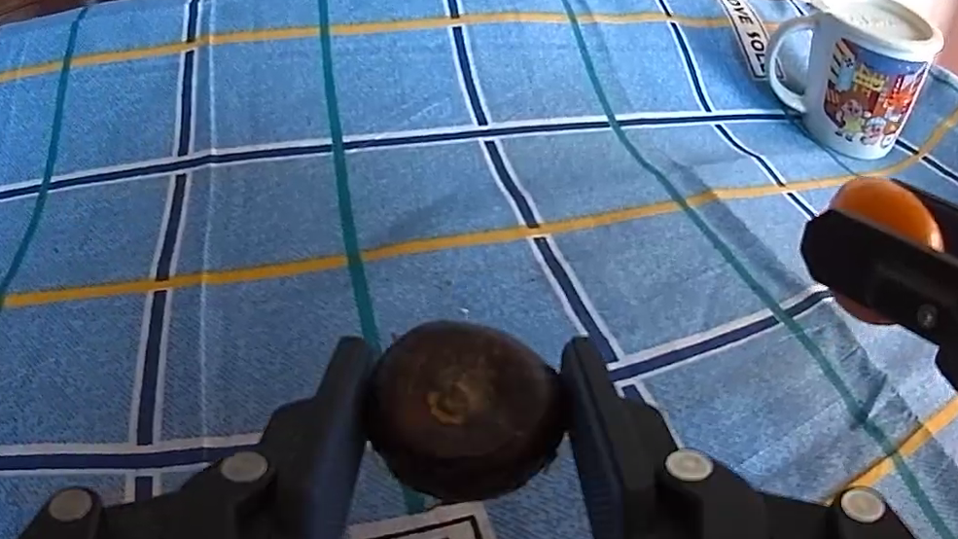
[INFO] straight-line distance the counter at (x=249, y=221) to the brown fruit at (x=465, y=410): 17.4 cm
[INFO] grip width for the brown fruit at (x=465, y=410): 3.6 cm
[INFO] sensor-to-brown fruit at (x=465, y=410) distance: 10.0 cm
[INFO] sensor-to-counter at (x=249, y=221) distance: 24.4 cm
